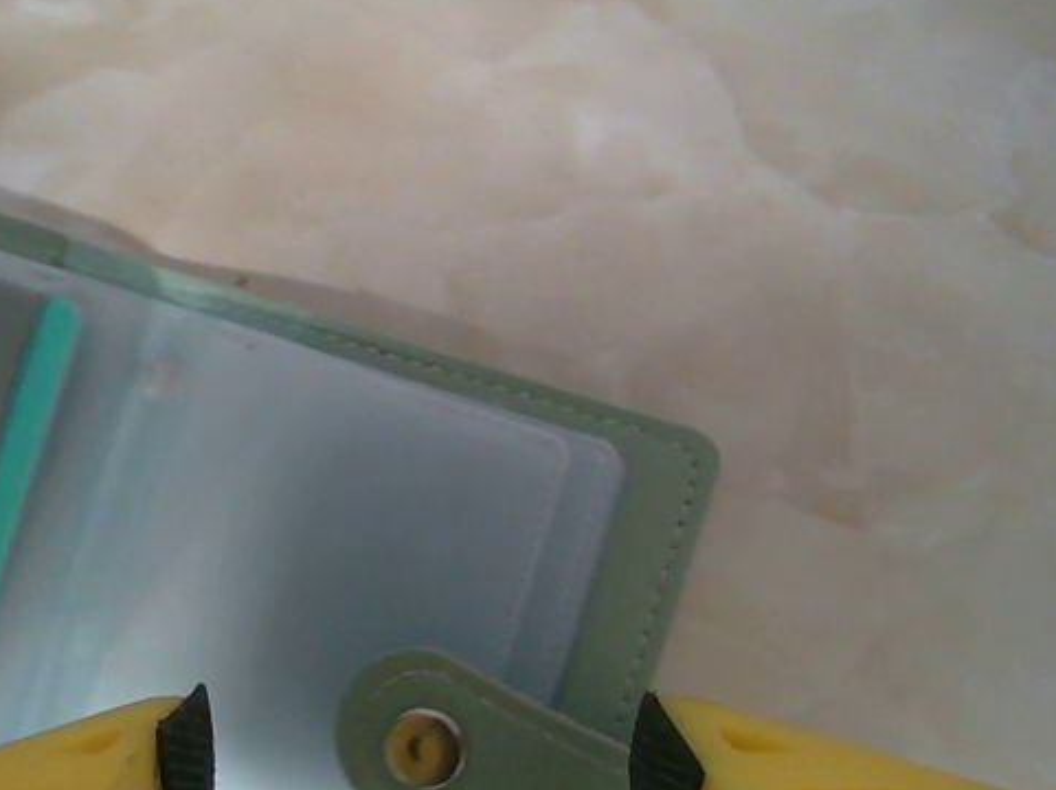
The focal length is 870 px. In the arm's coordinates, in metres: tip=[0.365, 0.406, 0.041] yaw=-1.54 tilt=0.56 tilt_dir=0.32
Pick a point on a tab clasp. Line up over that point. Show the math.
Tab clasp: pixel (459, 758)
Spot straight below the gripper: (446, 698)
Error right in the picture ≈ 0.001 m
Error up in the picture ≈ -0.007 m
Picture right, in the arm's axes = (cos(yaw), sin(yaw)) = (cos(-1.54), sin(-1.54)) = (0.031, -1.000)
Picture up, in the arm's axes = (-sin(yaw), cos(yaw)) = (1.000, 0.031)
Move = error right × picture right + error up × picture up = 0.001 × (0.031, -1.000) + (-0.007) × (1.000, 0.031) = (-0.007, -0.001) m
New position = tip + move = (0.365, 0.406) + (-0.007, -0.001) = (0.358, 0.405) m
Distance to move = √((-0.007)² + (-0.001)²) = 0.007 m
Lined up before moving (within 0.02 m)? 0.007 < 0.02, so yes
